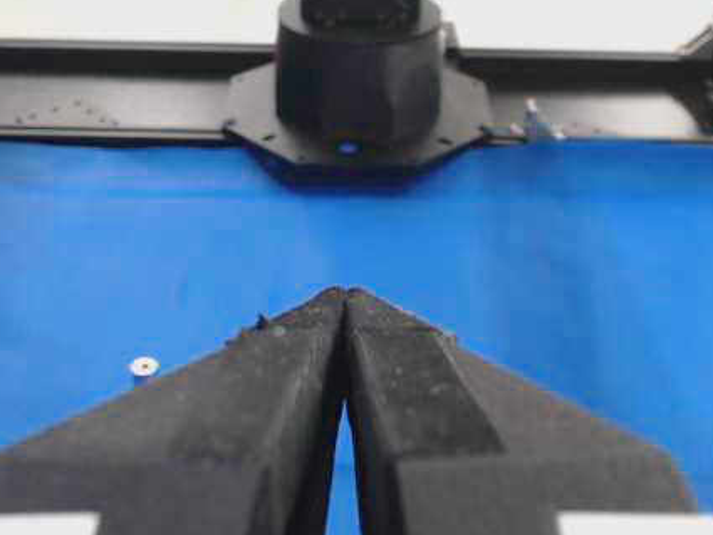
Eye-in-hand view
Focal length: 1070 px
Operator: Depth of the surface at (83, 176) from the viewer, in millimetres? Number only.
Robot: 709
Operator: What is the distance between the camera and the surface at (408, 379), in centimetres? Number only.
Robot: 8.4
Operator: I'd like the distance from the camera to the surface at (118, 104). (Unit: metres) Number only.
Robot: 0.801
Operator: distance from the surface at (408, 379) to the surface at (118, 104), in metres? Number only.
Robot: 0.752
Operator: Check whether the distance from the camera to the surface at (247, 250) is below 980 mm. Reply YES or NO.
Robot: YES
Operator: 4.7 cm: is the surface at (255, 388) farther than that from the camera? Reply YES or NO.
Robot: YES
